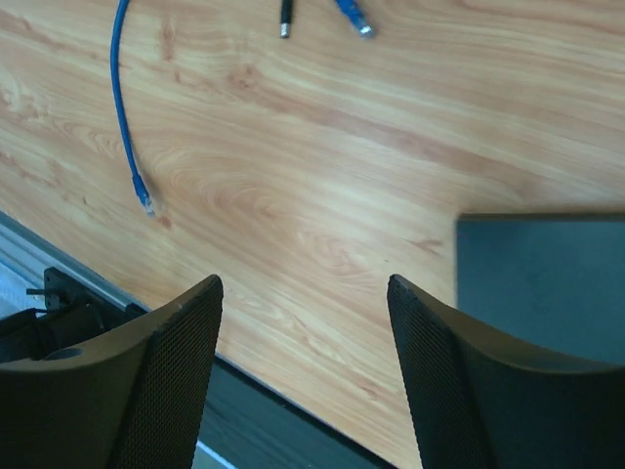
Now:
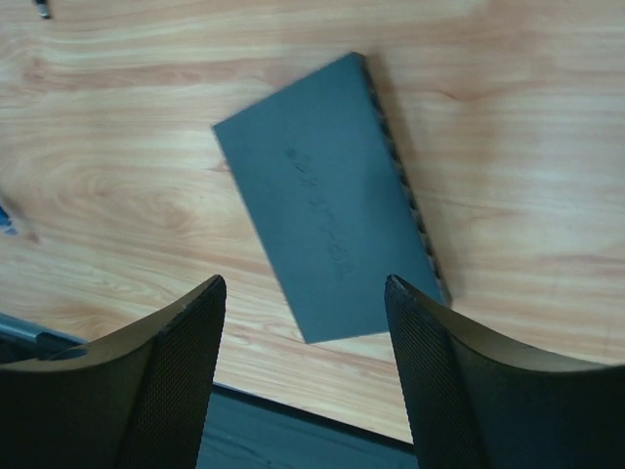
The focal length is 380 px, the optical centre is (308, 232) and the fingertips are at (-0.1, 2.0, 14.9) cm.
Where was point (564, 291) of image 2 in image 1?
out of view
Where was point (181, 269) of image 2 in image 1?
[328, 311]
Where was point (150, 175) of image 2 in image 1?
[335, 220]
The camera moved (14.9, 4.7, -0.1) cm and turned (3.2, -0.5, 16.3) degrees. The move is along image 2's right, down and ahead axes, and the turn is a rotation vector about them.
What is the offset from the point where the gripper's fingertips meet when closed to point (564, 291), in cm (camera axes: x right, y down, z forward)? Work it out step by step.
In image 1: out of view, so can't triangulate
Estimated depth ≈ 20.9 cm
Right of the camera ≈ 14.4 cm
Down from the camera ≈ 3.3 cm
From the fingertips = (right, down, depth) - fingertips = (14.4, 3.3, 20.9) - (-0.1, 2.0, 14.9) = (14.5, 1.3, 6.0) cm
Would closing now pinch that exact spot? no
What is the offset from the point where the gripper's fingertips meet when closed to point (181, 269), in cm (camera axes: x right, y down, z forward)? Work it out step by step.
In image 1: (328, 311)
Lens distortion: small
Without the rotation = (328, 311) rotated by (-3.2, 0.5, -16.3) degrees = (356, 324)
Parallax in x = 356 - 181 = 175 px
Pixels from centre = 356 - 308 = 48 px
Depth = (focal length * move right - pixels from centre * move ahead) / parallax = (380 * 14.9 - 48 * (-0.1)) / 175 = (5662 - (-4.8)) / 175 = 5666.8 / 175 = 32.4 cm
Right of the camera = (x - centre x) * depth / focal length = (181 - 308) * 32.4 / 380 = -10.8 cm
Down from the camera = (y - centre y) * depth / focal length = (269 - 232) * 32.4 / 380 = 3.2 cm
From the fingertips = (right, down, depth) - fingertips = (-10.8, 3.2, 32.4) - (-0.1, 2.0, 14.9) = (-10.7, 1.2, 17.5) cm
Would closing now pinch that exact spot? no
